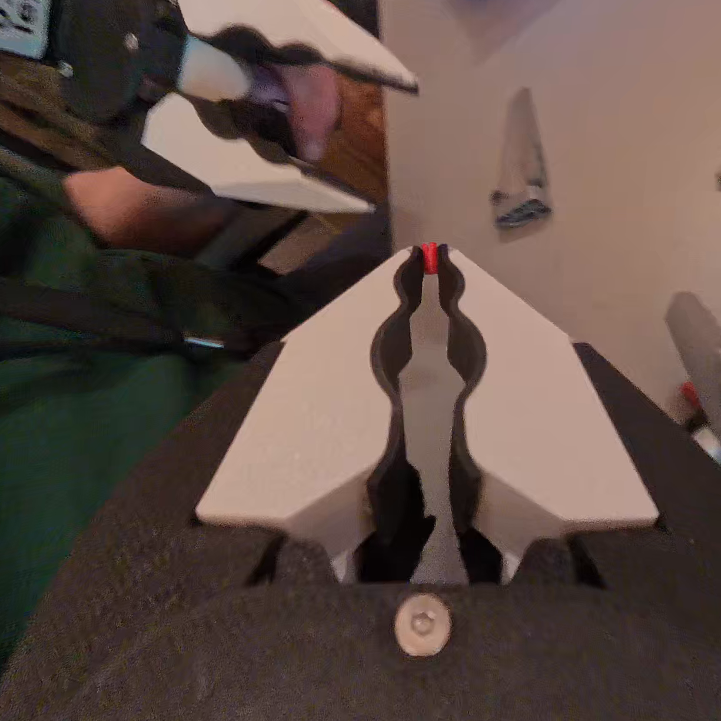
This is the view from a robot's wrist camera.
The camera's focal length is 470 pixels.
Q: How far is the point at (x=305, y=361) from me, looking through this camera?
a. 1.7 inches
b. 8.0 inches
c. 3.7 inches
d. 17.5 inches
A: c
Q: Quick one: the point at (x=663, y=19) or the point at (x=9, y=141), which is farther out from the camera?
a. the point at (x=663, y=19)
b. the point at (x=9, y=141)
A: b
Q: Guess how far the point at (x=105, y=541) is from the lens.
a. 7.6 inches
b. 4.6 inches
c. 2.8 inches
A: c
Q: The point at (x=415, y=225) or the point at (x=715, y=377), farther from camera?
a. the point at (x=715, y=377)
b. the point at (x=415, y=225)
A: b
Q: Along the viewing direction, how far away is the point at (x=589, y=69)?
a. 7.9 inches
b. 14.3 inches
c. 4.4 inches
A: a
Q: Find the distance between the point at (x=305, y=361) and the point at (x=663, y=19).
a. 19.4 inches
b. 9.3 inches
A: b
